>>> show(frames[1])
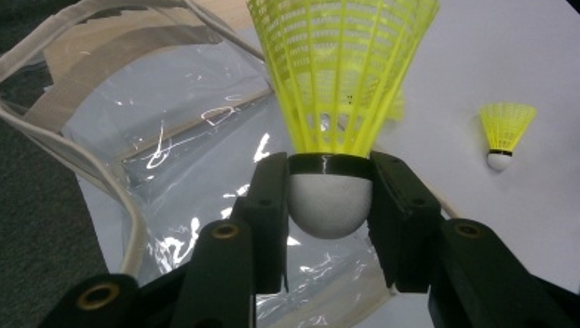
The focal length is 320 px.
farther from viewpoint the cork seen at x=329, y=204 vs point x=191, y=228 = Point x=191, y=228.
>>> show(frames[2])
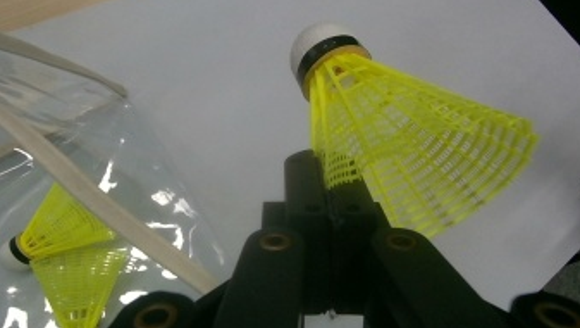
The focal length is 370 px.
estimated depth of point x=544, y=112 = 47.5 cm.
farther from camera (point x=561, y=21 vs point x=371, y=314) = Point x=561, y=21.
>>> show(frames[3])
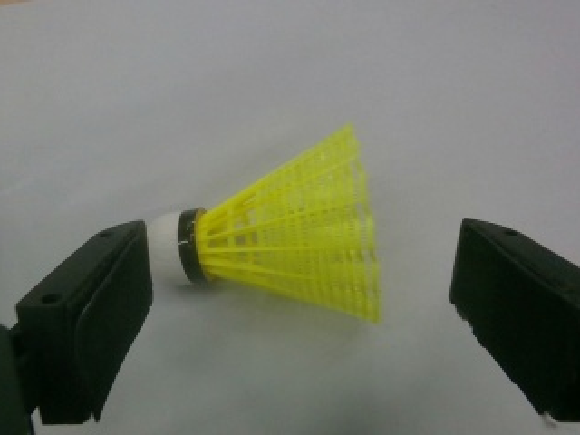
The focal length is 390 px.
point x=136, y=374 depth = 13.4 cm.
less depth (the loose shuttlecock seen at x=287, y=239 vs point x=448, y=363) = The loose shuttlecock seen at x=287, y=239.
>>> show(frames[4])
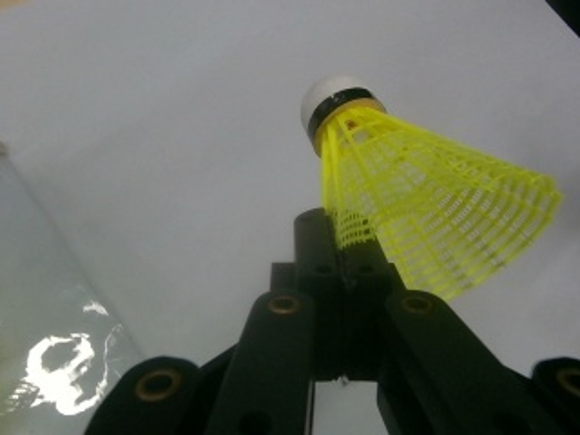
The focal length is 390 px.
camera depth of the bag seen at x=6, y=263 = 24.7 cm.
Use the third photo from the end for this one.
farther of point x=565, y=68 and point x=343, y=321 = Point x=565, y=68.
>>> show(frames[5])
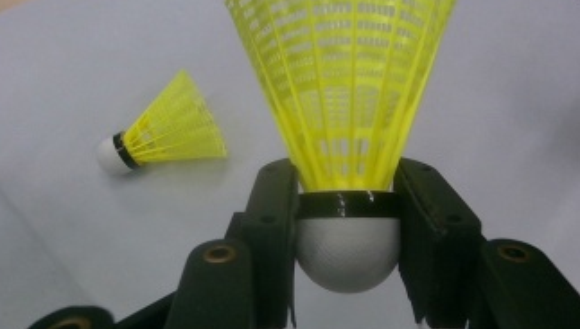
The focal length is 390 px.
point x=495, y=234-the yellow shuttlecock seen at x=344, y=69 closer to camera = The yellow shuttlecock seen at x=344, y=69.
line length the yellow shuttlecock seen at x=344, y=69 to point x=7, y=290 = 25.8 cm.
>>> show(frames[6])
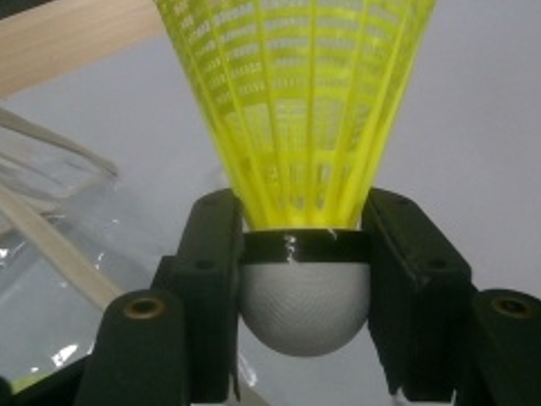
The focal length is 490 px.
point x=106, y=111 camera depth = 39.0 cm.
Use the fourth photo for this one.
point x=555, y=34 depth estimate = 43.9 cm.
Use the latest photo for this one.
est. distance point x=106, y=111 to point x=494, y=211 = 32.8 cm.
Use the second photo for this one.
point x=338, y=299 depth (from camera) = 8.3 cm.
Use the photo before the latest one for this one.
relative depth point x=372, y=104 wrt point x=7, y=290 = -16.0 cm.
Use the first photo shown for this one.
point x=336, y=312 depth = 33.3 cm.
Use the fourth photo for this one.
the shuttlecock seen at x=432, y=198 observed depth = 11.8 cm.
